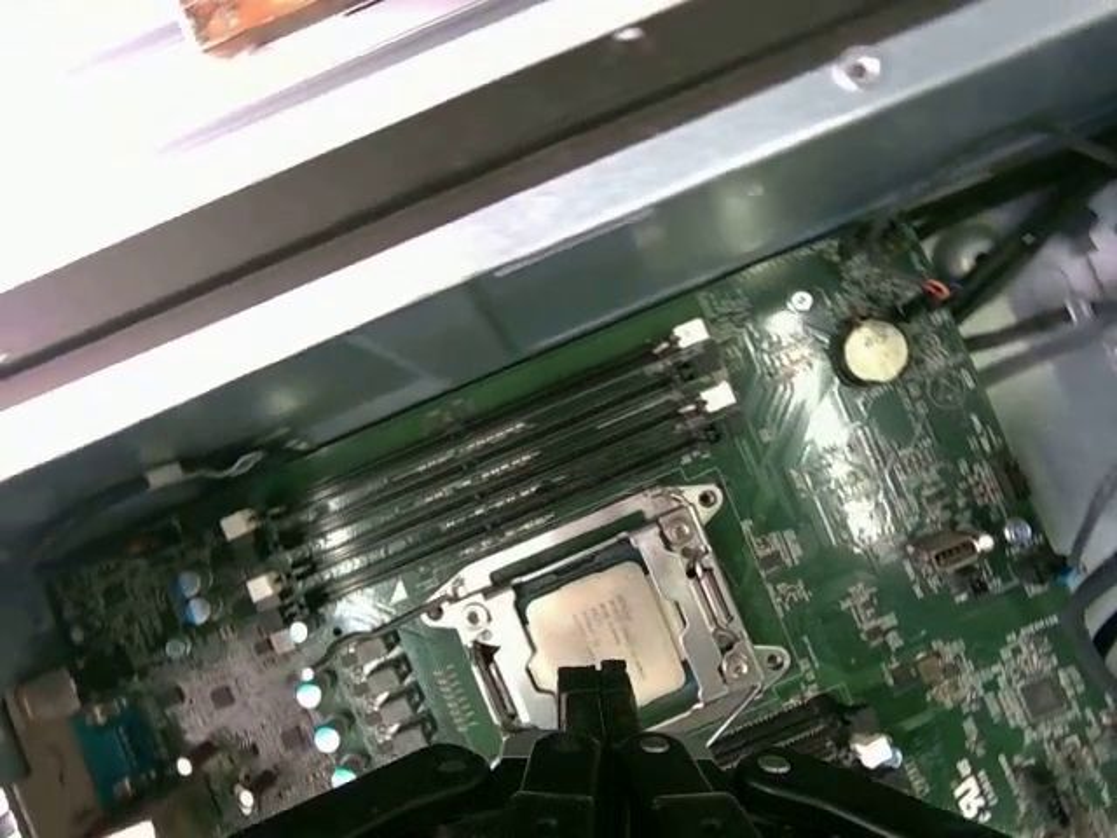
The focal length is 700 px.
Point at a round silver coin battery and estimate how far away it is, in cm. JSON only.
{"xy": [868, 350], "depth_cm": 21.6}
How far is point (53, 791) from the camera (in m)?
0.20
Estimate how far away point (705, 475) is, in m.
0.22
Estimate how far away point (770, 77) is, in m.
0.07
